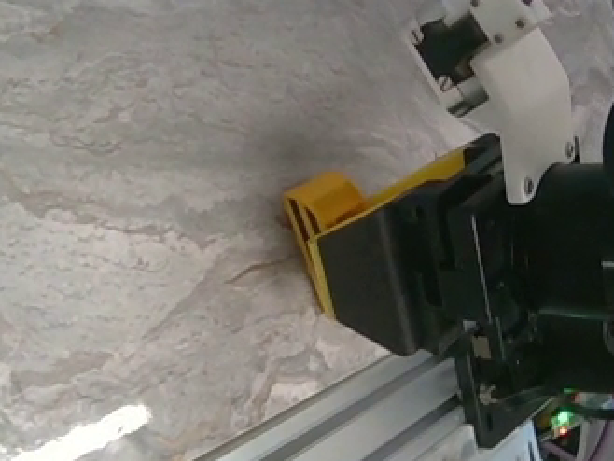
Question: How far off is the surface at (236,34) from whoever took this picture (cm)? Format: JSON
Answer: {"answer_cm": 32.6}

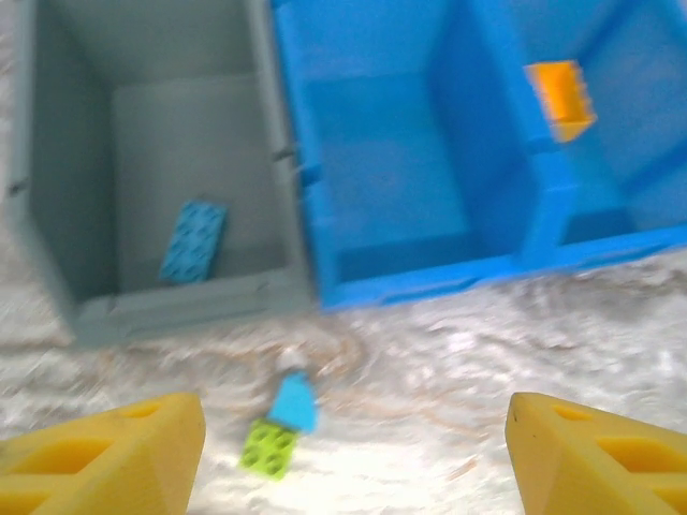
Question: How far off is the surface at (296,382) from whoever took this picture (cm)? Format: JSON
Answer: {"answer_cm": 28.2}

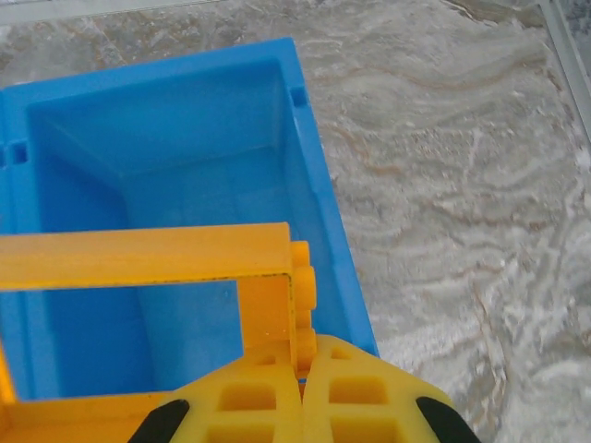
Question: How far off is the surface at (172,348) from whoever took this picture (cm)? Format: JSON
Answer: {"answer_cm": 26.3}

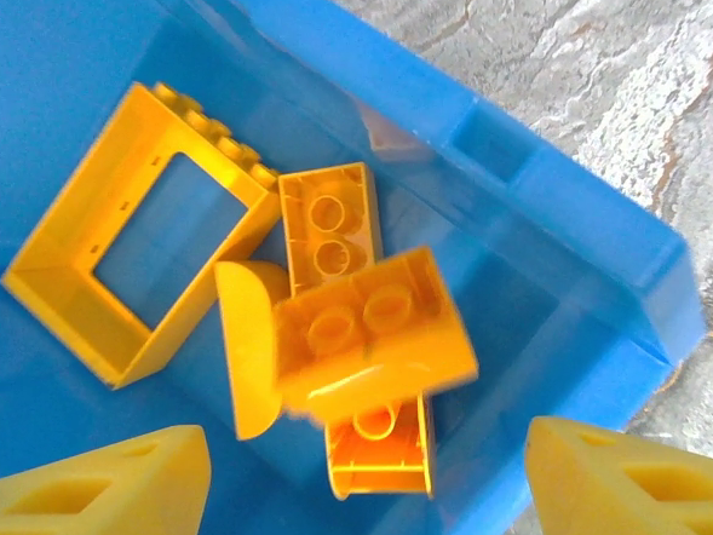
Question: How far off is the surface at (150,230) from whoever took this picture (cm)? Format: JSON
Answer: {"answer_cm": 20.4}

